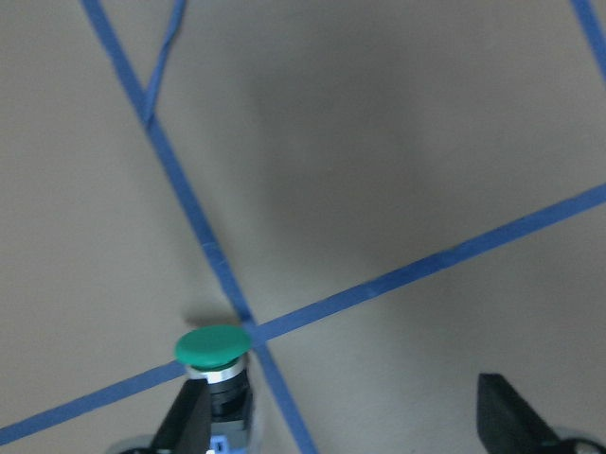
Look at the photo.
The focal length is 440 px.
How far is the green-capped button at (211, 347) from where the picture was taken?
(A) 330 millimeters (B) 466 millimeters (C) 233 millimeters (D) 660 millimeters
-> C
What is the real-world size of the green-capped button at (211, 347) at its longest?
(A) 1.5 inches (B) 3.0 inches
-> A
